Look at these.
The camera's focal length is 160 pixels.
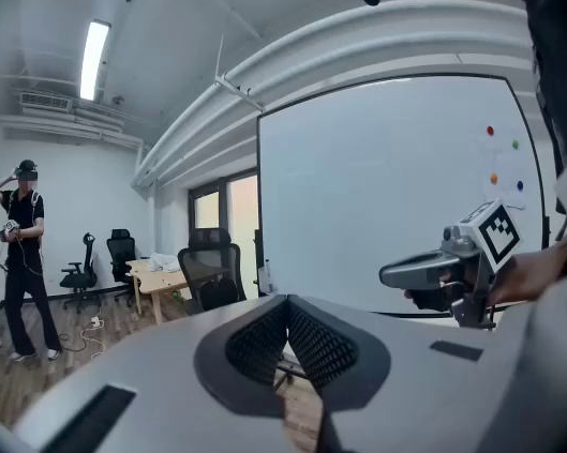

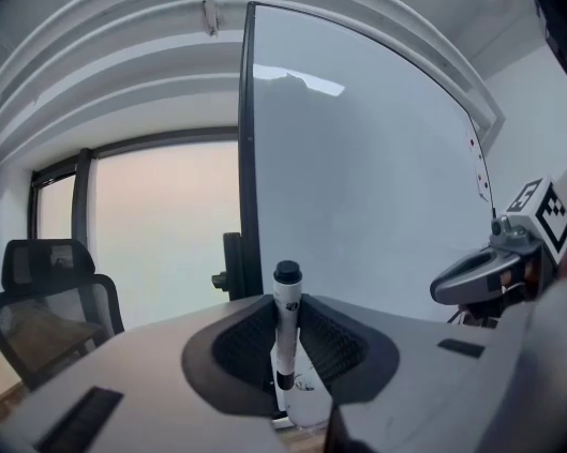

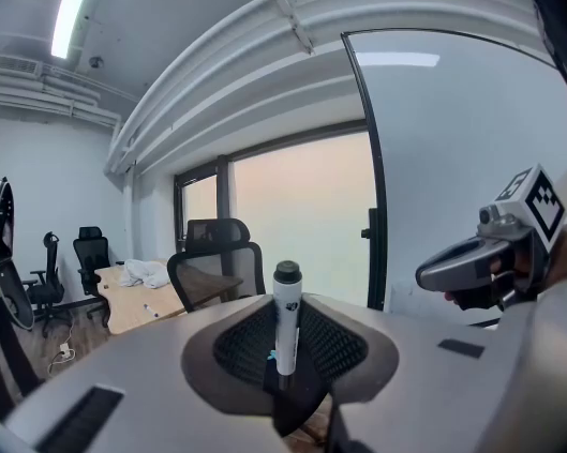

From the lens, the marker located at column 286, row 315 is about 0.10 metres away.
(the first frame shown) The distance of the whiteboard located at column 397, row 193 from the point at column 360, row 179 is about 0.13 metres.
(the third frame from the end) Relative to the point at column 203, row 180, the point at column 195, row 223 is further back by 0.44 metres.
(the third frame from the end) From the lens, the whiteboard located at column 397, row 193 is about 0.46 metres away.
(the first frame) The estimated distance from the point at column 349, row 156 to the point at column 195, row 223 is 2.56 metres.
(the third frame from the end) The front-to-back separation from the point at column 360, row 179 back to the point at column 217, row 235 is 0.78 metres.
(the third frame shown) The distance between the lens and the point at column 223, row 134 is 1.11 metres.
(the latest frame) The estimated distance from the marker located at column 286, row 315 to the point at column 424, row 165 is 0.41 metres.
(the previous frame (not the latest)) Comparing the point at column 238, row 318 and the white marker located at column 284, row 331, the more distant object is the white marker located at column 284, row 331.
